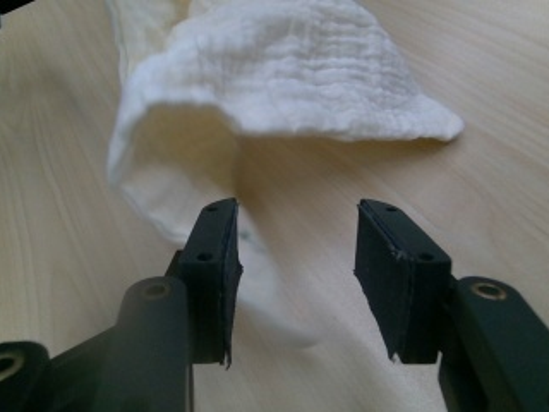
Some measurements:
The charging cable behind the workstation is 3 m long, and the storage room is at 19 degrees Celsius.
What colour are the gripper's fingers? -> Black.
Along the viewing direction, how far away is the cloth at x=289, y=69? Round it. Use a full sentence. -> The z-distance from the camera to the cloth at x=289, y=69 is 18 centimetres.
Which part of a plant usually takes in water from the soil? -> The roots.
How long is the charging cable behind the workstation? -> The charging cable is 3 m long.
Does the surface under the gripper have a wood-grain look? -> Yes, it does.
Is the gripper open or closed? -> Open.
